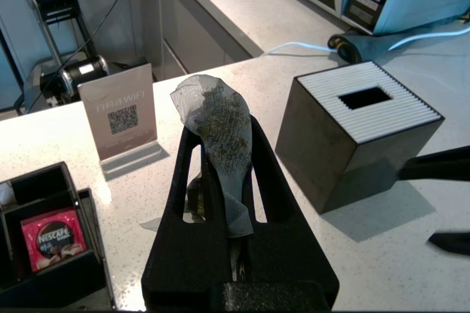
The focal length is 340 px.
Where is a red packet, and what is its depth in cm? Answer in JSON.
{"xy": [53, 233], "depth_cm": 40.8}
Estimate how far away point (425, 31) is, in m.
0.76
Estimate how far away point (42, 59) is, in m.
1.87
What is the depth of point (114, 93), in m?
0.47
